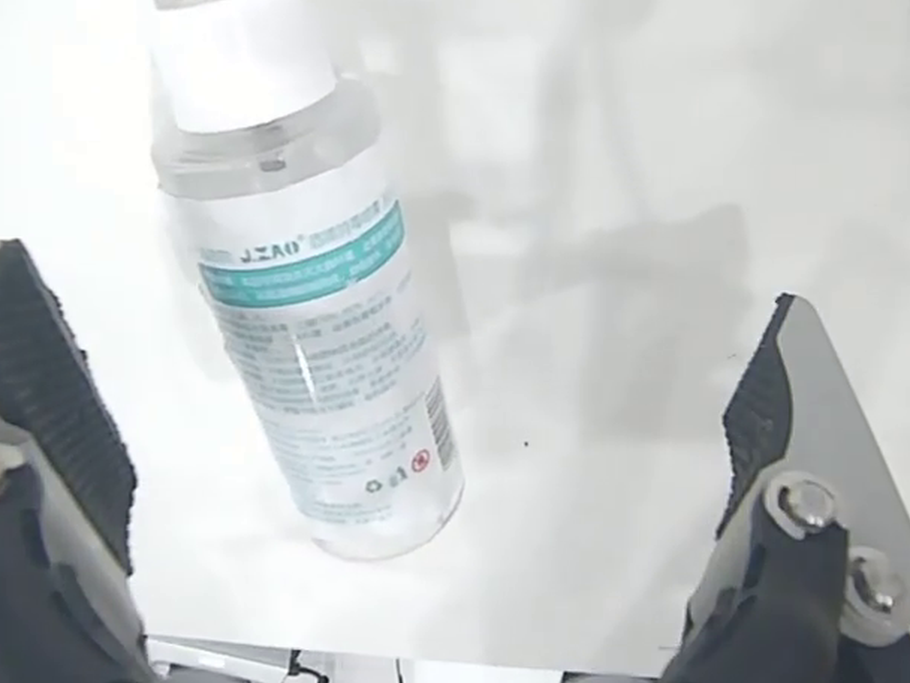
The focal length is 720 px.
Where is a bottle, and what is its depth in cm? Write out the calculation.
Position in the image: (273, 175)
Opposite edges: (167, 195), (377, 143)
Size in pixels = √((377 - 167)² + (195 - 143)²) = 216 px
Physical size ≈ 3.5 cm
Depth = focal length · physical size / size in pixels = 720 · 3.5 / 216 = 11.7 cm
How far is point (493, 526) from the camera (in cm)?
20.0
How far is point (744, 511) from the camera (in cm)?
8.8
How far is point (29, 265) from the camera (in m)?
0.112
